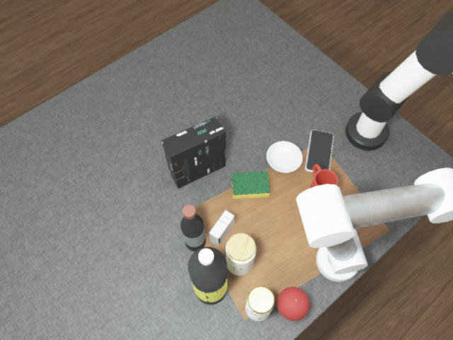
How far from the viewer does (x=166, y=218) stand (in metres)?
1.24

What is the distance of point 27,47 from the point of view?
243.2 centimetres

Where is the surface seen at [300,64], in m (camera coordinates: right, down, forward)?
(0.264, -0.376, 1.506)

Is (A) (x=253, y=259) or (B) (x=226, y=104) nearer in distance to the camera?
(A) (x=253, y=259)

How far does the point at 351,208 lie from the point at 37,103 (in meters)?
1.96

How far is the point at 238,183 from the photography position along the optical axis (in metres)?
1.25

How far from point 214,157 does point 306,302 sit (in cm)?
46.9

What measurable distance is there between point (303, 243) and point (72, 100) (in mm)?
898

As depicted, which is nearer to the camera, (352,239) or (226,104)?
(352,239)

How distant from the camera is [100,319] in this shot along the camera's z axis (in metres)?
1.11

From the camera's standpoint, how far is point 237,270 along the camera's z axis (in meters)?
1.10

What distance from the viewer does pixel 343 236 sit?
782mm

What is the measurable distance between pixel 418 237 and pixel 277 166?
0.98m

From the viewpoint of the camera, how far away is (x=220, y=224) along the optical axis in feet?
3.77

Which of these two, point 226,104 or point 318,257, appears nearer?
point 318,257

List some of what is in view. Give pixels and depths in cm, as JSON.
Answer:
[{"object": "bottle", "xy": [209, 275], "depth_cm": 89.8}, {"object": "phone", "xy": [319, 150], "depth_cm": 133.2}]

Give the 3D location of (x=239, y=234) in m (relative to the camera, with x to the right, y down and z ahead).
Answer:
(0.033, 0.162, 1.056)

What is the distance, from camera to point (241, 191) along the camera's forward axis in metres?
1.24
